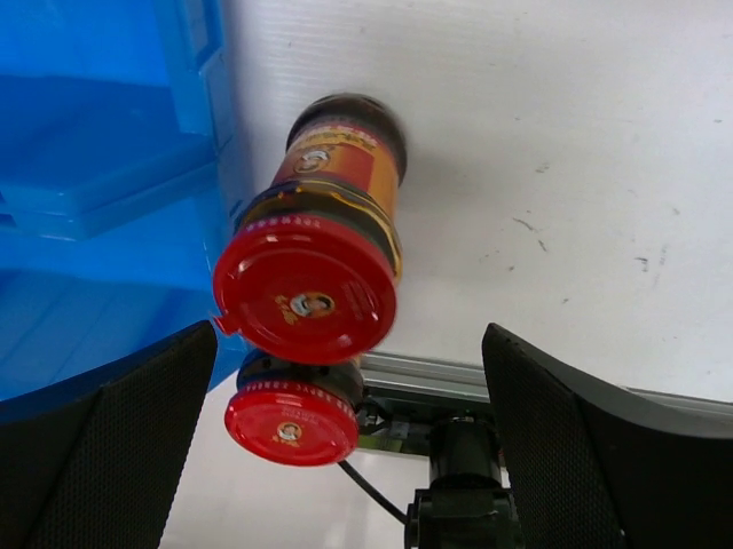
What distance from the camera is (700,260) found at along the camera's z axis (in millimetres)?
289

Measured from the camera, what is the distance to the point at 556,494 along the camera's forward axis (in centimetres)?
9.1

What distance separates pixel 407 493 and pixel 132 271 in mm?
400

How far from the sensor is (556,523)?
0.091 metres

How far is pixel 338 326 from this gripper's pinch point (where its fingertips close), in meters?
0.013

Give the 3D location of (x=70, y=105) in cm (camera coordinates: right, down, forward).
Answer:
(-14.7, -8.8, 22.1)

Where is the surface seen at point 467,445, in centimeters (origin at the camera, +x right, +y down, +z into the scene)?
(8.6, 14.0, 38.1)

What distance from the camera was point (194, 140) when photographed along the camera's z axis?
20.2 centimetres

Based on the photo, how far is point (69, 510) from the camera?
0.253 ft

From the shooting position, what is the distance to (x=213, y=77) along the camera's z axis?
200 millimetres

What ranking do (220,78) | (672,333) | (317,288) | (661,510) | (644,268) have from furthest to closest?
(672,333), (644,268), (220,78), (317,288), (661,510)

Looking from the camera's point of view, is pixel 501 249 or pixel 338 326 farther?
pixel 501 249

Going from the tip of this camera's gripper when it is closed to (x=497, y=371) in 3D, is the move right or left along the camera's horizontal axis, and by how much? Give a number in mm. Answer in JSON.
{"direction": "right", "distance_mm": 45}

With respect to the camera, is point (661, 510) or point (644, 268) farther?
point (644, 268)

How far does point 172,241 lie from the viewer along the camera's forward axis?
0.316 meters

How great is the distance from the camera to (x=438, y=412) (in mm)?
416

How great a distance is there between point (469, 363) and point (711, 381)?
19.8cm

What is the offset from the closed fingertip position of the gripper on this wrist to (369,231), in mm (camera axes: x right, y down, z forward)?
(7, -34, 6)

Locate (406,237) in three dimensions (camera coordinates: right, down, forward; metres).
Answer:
(0.026, -0.029, 0.299)

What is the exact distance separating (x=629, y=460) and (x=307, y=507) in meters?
0.591

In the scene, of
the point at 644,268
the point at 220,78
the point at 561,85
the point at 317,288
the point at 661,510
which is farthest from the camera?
the point at 644,268

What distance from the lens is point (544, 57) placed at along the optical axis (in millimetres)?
221

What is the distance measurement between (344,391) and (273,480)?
396mm

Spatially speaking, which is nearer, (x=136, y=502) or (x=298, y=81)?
(x=136, y=502)

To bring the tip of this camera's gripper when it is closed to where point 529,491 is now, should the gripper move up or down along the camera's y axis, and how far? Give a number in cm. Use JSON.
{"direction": "down", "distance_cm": 3.3}

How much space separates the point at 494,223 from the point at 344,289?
166mm

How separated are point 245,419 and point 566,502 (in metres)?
0.159
